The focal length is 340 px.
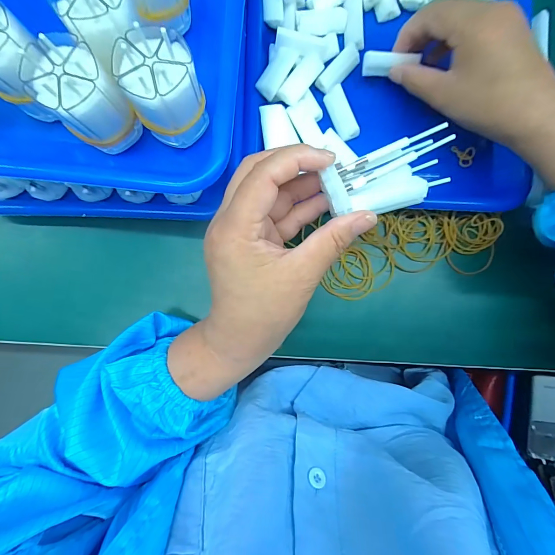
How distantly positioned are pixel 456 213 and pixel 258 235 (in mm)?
214

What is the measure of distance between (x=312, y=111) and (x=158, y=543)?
323 mm

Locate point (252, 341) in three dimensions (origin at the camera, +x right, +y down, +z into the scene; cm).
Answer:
(-1.5, 3.8, 20.2)

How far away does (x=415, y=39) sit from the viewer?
0.889 feet

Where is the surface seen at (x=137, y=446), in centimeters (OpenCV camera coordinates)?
(-9.1, 11.0, 21.9)

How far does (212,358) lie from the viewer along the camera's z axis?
0.707 feet

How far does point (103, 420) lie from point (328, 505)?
0.157 meters

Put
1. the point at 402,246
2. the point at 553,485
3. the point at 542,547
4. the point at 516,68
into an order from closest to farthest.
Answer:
the point at 542,547, the point at 516,68, the point at 402,246, the point at 553,485

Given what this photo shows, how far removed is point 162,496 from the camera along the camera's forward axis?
197mm

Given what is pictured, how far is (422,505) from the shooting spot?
188mm

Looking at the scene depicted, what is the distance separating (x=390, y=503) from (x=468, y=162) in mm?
286

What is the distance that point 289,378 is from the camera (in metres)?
0.305

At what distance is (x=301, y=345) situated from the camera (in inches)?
12.31

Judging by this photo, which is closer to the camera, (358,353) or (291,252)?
(291,252)

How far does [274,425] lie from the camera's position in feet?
0.783

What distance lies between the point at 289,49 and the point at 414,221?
0.606 ft

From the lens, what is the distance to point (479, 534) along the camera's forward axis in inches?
6.84

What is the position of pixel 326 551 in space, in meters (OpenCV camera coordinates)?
(0.027, 0.154, 0.189)

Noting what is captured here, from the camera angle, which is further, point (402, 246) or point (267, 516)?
point (402, 246)

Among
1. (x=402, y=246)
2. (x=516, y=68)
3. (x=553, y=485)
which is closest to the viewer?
(x=516, y=68)

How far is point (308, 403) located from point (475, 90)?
0.911 feet

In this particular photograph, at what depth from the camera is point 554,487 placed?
1.702ft

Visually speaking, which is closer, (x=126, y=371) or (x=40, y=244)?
(x=126, y=371)
